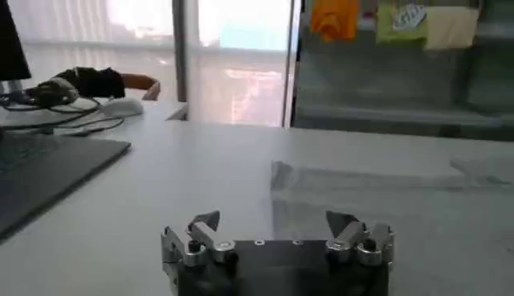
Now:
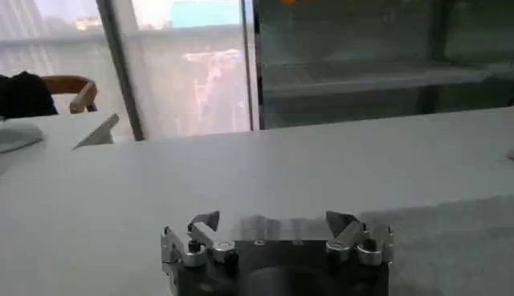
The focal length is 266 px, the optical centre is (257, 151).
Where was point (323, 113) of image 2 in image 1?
hidden
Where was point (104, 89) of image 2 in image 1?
[163, 89]
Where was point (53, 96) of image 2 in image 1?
[126, 89]
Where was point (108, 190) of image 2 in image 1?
[192, 143]
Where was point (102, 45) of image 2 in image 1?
[170, 54]
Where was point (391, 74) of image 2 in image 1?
[410, 110]
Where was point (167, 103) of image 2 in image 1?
[212, 109]
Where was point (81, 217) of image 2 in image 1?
[180, 152]
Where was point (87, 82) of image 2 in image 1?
[155, 82]
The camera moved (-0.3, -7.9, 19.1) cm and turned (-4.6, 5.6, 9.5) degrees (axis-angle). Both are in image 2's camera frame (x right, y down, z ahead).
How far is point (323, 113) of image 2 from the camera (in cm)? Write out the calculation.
Match in image 1: hidden, so can't triangulate
Depth ≈ 139.7 cm
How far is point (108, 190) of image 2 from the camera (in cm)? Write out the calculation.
Match in image 1: (192, 143)
Lens distortion: small
Corrected for the turn = (192, 143) rotated by (4.6, -5.6, -9.5) degrees = (161, 134)
Disparity in y = 134 - 190 = -56 px
Pixels from centre = 134 - 151 = -17 px
Depth = (focal length * move down - pixels from centre * move ahead) / disparity = (266 * (-7.9) - (-17) * 19.1) / (-56) = (-2101.4 - (-324.7)) / (-56) = -1776.7 / (-56) = 31.7 cm
